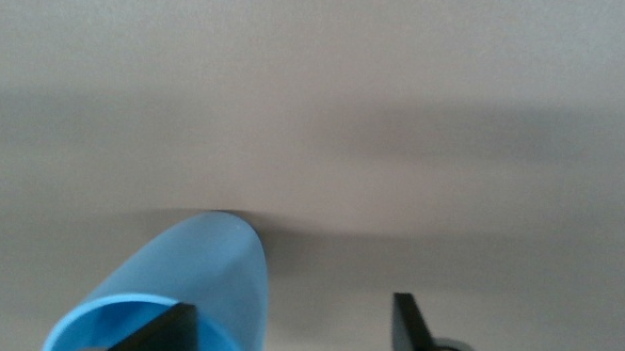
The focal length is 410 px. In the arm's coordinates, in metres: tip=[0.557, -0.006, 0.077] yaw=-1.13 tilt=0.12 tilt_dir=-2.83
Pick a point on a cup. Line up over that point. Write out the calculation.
Cup: at (220, 265)
Spot straight below the gripper: (305, 229)
Gap right in the image ≈ -0.033 m
Gap up in the image ≈ 0.011 m (measured parallel to the ground, though from here the point appears below the landing spot)
Image right, in the arm's axes = (cos(yaw), sin(yaw)) = (cos(-1.13), sin(-1.13)) = (0.427, -0.904)
Image up, in the arm's axes = (-sin(yaw), cos(yaw)) = (0.904, 0.427)
Move = gap right × image right + gap up × image up = -0.033 × (0.427, -0.904) + 0.011 × (0.904, 0.427) = (-0.004, 0.035) m
Goal = tip + move = (0.557, -0.006) + (-0.004, 0.035) = (0.553, 0.029) m
Length of the move = √((-0.004)² + 0.035²) = 0.035 m
Lined up already (within 0.02 m)? 0.035 ≥ 0.02, so no
